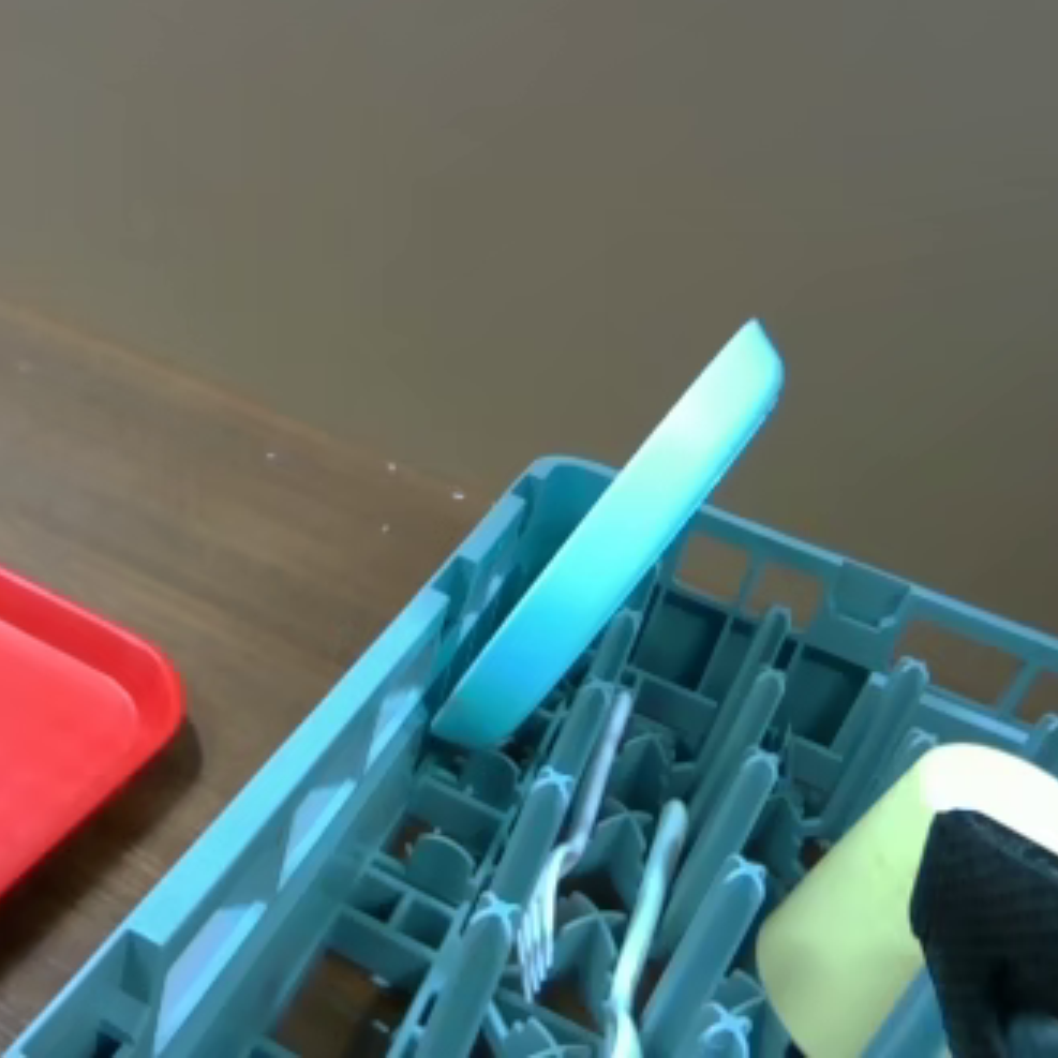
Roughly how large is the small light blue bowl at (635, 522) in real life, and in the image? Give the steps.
True size ~ 15.8 cm
Edges: (458, 740), (772, 349)
Apparent size = sqrt((772 - 458)**2 + (740 - 349)**2) = 501 px
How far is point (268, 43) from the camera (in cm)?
62.3
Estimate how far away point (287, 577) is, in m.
0.513
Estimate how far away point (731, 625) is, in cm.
46.2
